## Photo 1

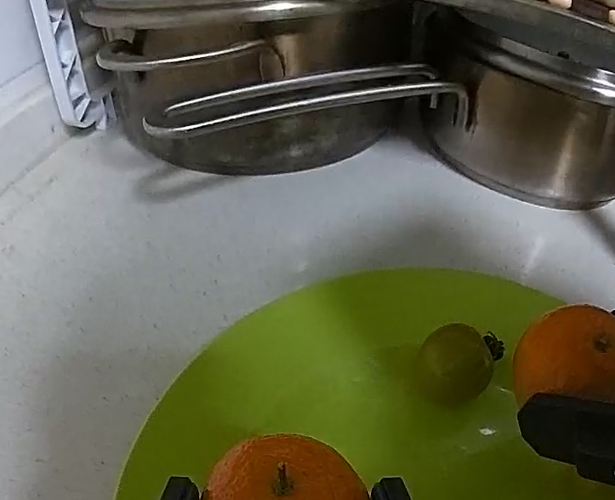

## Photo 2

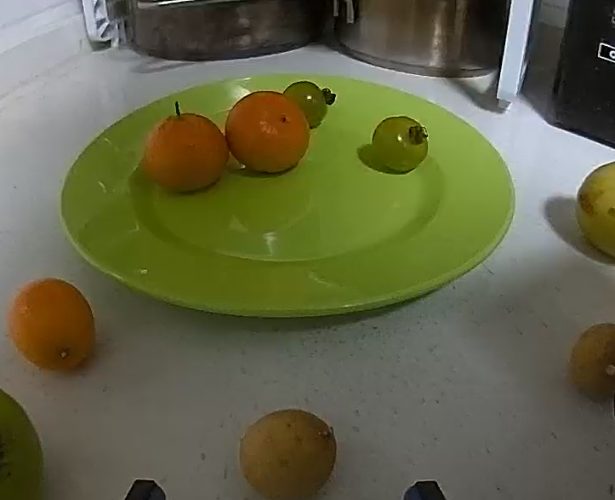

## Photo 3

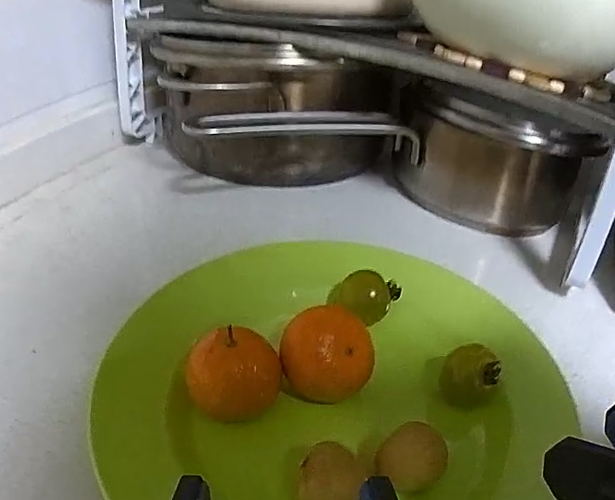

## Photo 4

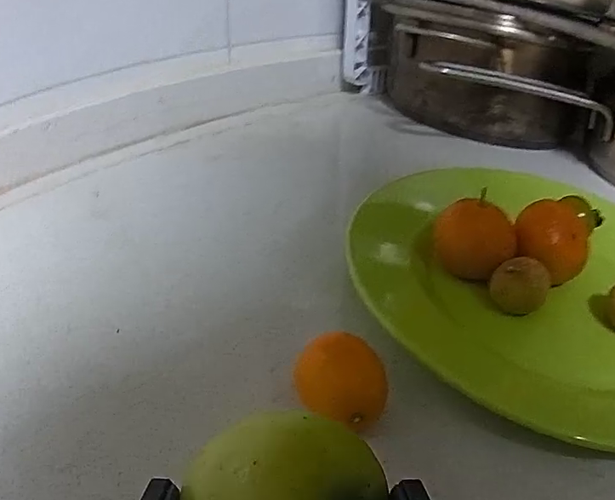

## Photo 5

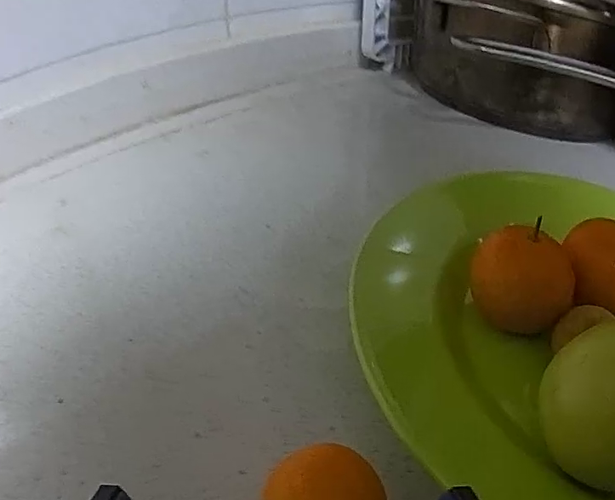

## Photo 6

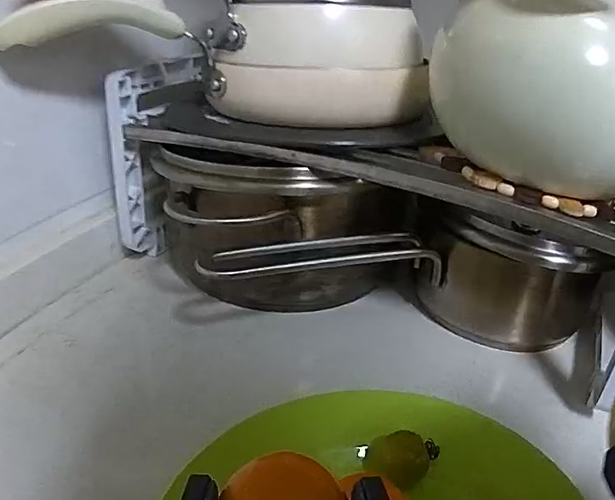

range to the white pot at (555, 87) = 239 mm
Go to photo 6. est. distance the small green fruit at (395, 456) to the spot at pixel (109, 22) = 319 mm
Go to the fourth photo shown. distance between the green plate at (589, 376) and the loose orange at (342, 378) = 116 mm
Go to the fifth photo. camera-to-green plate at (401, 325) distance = 173 mm
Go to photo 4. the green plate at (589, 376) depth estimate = 198 mm
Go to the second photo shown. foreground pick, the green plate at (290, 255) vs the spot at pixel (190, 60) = the green plate at (290, 255)
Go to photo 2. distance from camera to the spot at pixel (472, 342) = 190 mm
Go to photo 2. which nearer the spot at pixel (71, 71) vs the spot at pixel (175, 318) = the spot at pixel (175, 318)
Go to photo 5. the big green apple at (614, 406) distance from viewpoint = 115 mm
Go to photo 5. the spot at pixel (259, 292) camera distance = 212 mm
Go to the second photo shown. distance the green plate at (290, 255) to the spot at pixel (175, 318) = 54 mm
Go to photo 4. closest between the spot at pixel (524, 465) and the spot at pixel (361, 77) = the spot at pixel (524, 465)
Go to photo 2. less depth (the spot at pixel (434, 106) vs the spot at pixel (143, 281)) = the spot at pixel (143, 281)
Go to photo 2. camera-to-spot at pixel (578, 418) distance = 163 mm
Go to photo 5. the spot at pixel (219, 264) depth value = 227 mm
